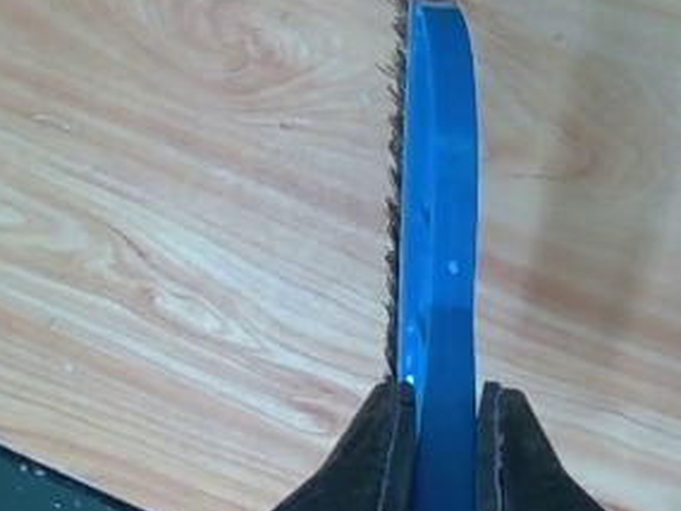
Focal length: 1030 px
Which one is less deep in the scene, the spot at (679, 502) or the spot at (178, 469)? the spot at (679, 502)
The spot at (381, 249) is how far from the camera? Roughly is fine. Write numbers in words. thirty-three centimetres
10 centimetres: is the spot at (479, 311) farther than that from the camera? yes
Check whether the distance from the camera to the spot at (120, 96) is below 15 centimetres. no
